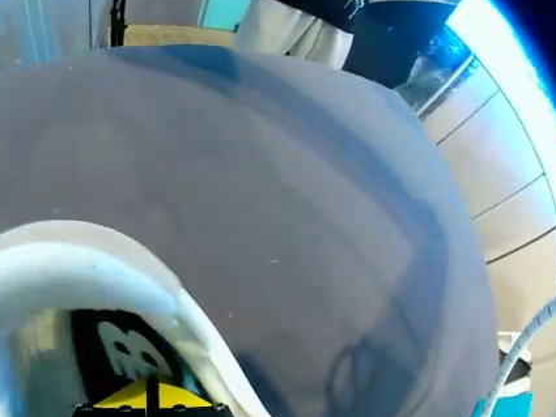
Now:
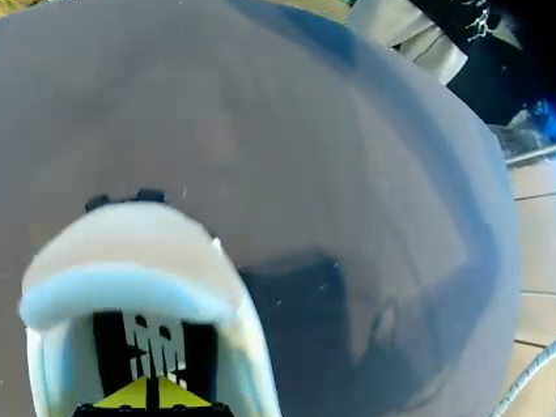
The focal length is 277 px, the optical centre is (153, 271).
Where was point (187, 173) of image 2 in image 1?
[104, 223]
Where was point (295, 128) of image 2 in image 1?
[198, 154]
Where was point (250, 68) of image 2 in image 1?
[145, 112]
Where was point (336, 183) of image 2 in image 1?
[252, 192]
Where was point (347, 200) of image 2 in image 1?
[268, 204]
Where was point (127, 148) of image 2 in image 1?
[43, 213]
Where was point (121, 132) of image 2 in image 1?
[35, 200]
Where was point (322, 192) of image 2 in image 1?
[240, 204]
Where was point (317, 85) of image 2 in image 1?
[211, 110]
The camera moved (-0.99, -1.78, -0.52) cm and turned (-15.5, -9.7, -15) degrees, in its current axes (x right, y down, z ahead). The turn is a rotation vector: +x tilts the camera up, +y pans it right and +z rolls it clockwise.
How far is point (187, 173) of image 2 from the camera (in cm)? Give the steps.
In image 1: (104, 223)
Lens distortion: too large to triangulate
Depth by eye ≈ 16.7 cm
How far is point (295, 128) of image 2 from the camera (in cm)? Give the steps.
In image 1: (198, 154)
Lens distortion: too large to triangulate
Depth by eye ≈ 16.5 cm
